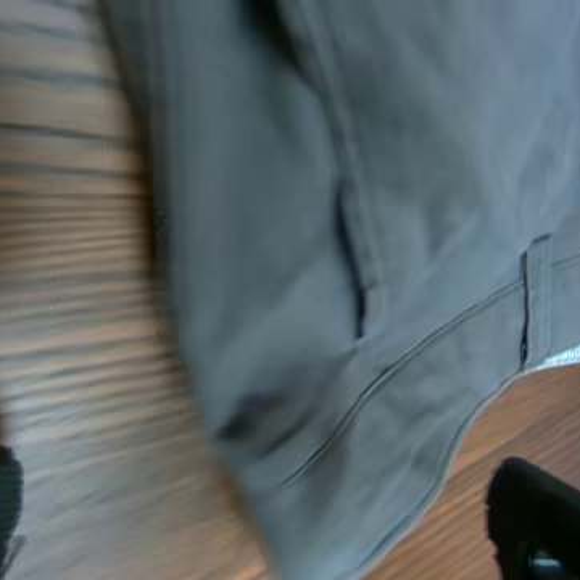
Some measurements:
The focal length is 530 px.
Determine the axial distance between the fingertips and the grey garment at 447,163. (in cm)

~7.1 cm

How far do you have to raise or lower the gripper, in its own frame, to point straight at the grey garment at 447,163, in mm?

Up by 41 mm

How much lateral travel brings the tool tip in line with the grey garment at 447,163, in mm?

Right by 52 mm

